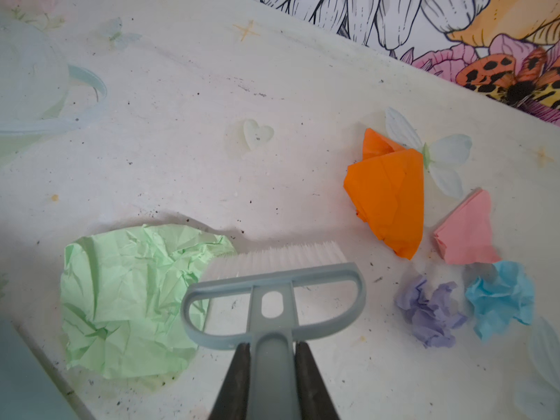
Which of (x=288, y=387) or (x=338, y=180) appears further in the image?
(x=338, y=180)

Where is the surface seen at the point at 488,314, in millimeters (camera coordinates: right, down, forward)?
(179, 85, 205)

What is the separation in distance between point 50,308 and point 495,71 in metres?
0.515

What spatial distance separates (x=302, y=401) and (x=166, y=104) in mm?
274

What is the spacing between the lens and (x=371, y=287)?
216mm

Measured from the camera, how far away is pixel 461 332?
21.3 cm

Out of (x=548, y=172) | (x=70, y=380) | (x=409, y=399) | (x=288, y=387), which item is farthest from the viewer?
(x=548, y=172)

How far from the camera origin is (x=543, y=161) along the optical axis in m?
0.286

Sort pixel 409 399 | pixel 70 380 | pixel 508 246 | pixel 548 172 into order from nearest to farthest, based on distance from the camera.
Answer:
pixel 70 380, pixel 409 399, pixel 508 246, pixel 548 172

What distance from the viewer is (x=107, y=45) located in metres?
0.266

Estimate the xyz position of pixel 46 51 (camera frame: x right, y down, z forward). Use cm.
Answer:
(-25.1, -15.9, 25.4)

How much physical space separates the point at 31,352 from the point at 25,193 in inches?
5.03

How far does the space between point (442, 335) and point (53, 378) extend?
0.970ft

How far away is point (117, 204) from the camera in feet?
0.693

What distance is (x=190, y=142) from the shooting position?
24.0 cm

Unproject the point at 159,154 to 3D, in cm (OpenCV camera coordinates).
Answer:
(-12.0, -5.0, 23.1)

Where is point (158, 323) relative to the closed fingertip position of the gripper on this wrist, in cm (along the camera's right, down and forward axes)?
(-9.5, 3.2, 9.3)

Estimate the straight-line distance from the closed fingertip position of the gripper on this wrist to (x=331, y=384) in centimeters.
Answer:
13.2

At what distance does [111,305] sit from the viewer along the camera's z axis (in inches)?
7.10

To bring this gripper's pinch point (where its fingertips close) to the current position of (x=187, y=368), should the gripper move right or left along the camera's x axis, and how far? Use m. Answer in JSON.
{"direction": "left", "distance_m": 0.069}

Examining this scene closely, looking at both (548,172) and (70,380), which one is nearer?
(70,380)

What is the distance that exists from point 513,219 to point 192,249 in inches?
12.93

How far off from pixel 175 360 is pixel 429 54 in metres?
0.420

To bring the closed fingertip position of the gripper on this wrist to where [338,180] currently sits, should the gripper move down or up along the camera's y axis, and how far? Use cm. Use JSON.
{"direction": "up", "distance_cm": 8.3}

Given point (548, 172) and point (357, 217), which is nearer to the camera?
point (357, 217)

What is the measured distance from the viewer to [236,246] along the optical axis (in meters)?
0.211

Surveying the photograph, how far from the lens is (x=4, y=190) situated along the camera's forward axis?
0.669ft
